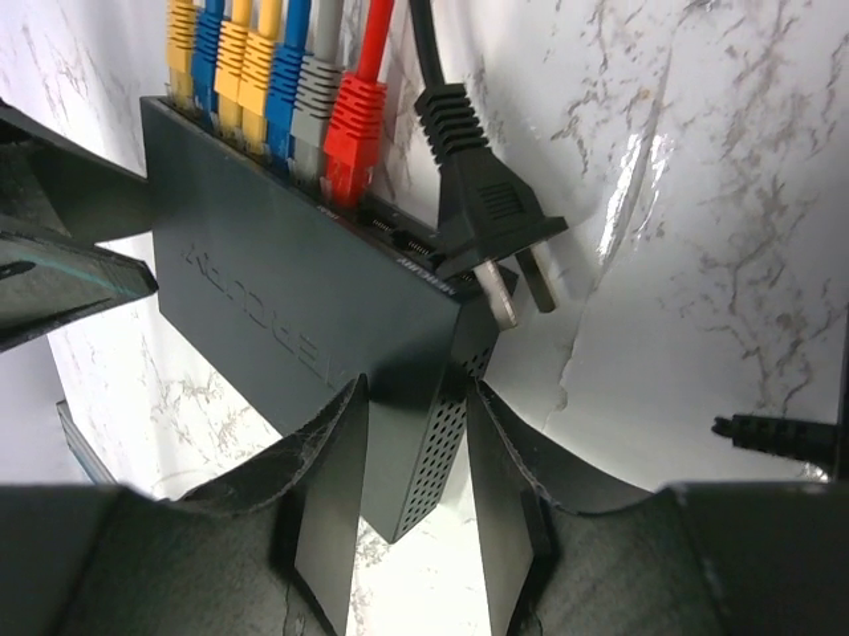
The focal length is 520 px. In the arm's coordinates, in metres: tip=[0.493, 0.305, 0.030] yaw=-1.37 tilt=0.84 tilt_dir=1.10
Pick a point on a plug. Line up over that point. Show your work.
Plug: pixel (494, 219)
Spot straight below the gripper: (415, 391)
Offset right in the image ≈ 0.026 m
Offset up in the image ≈ 0.053 m
Image right, in the arm's axes = (cos(yaw), sin(yaw)) = (cos(-1.37), sin(-1.37)) = (0.199, -0.980)
Image up, in the arm's axes = (-sin(yaw), cos(yaw)) = (0.980, 0.199)
Move = offset right × image right + offset up × image up = 0.026 × (0.199, -0.980) + 0.053 × (0.980, 0.199) = (0.057, -0.015) m
Goal = tip + move = (0.493, 0.305) + (0.057, -0.015) = (0.550, 0.290) m
Distance to move = √(0.057² + (-0.015)²) = 0.059 m
Lined up already (within 0.02 m)? 0.059 ≥ 0.02, so no
